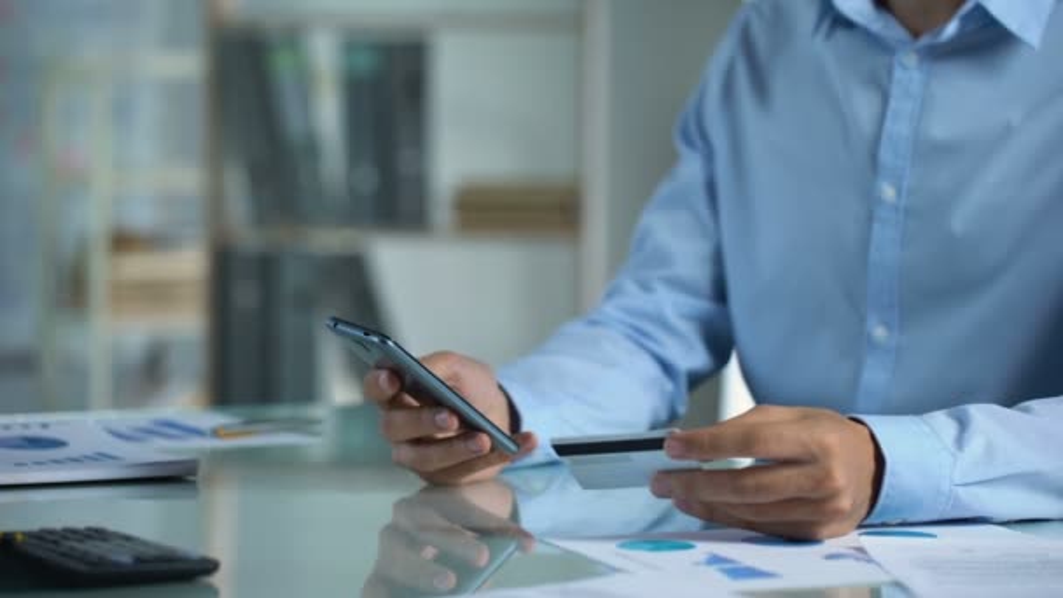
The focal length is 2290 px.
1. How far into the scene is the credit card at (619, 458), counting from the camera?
about 112.4 cm
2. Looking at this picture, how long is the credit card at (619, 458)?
about 8.7 cm
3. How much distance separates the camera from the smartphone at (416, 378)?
about 122.1 cm
